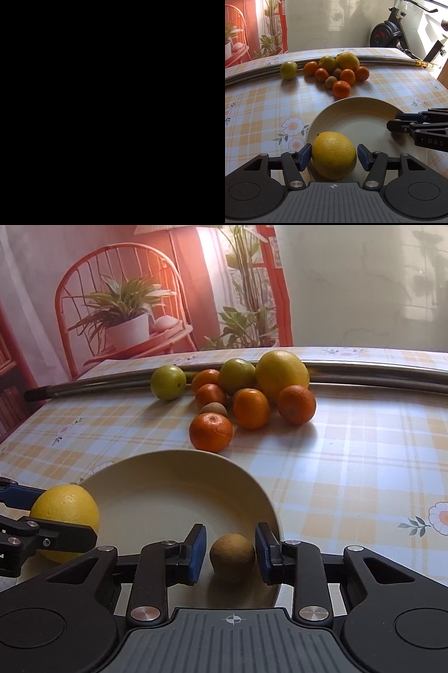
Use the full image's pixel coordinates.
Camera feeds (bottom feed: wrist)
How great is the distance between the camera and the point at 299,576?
72 mm

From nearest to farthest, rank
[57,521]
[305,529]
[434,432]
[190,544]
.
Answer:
[190,544], [57,521], [305,529], [434,432]

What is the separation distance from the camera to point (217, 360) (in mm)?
465

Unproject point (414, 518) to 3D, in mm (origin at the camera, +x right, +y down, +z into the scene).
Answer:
(130, 47, 160)

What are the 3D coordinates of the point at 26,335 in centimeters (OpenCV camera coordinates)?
(-52.9, -31.1, 59.1)

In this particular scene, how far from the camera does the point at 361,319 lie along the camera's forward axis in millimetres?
1148

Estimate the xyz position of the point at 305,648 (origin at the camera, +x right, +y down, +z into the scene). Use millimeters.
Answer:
(16, 39, 44)

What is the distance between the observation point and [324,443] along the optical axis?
24.3 centimetres

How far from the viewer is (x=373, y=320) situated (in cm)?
112.6

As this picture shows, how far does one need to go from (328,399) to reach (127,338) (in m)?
0.693

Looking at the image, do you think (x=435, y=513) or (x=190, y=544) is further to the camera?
(x=435, y=513)

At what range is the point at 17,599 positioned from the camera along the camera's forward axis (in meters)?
0.051

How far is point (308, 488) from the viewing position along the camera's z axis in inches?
8.21

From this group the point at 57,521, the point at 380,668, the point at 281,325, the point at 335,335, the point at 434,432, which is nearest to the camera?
the point at 380,668

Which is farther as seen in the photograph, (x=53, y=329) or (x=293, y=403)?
(x=53, y=329)

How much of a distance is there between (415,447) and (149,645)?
24.9 cm

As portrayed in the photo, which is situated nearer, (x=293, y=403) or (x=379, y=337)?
(x=293, y=403)

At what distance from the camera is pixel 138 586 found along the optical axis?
68 mm

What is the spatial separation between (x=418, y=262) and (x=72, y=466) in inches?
57.25

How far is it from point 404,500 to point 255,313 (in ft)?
3.380

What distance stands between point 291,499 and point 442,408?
0.206m

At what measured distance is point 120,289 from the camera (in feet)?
2.314

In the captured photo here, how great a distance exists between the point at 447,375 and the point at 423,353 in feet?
0.485
